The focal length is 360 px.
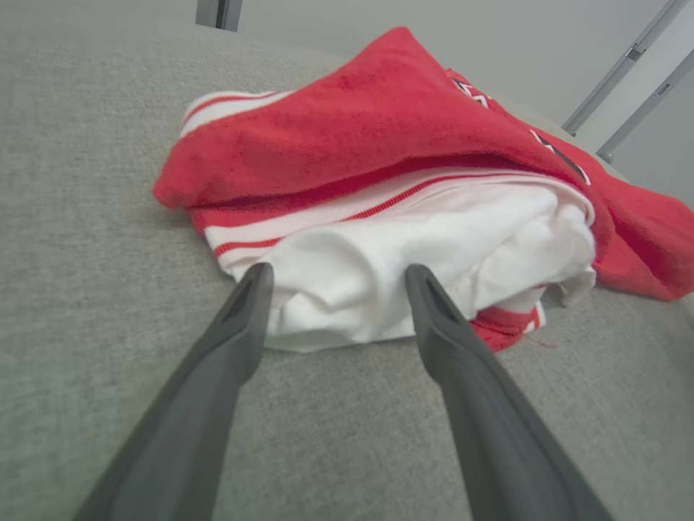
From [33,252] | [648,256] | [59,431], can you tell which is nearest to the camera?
[59,431]

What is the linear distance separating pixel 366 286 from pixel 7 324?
0.09 meters

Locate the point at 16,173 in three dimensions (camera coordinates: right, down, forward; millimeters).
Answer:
(-108, -28, 112)

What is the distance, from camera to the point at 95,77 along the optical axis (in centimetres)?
15.8

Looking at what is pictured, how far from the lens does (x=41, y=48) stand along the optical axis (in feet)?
0.52

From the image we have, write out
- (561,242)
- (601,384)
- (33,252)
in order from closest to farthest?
(33,252) < (561,242) < (601,384)

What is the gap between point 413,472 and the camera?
10.4 centimetres

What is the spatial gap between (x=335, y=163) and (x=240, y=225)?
0.04m

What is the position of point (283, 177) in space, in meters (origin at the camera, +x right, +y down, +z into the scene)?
(-0.021, -0.027, 0.117)

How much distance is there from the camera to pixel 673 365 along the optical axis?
201 mm

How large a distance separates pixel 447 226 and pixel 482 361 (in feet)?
0.18

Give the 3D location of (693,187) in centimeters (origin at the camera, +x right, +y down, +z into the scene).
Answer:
(83.7, -17.5, 80.6)

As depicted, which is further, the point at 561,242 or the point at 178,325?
the point at 561,242

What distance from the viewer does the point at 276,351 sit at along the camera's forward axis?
0.11 metres

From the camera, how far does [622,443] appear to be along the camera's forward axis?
0.486 ft

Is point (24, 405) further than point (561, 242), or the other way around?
point (561, 242)

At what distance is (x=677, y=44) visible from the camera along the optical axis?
801 millimetres

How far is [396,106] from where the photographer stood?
0.388 feet

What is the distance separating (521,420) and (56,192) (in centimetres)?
14.4

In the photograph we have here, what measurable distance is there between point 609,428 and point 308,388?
13.8 centimetres

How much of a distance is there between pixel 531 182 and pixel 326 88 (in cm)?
8.6

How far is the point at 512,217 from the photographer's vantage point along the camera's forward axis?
0.12m
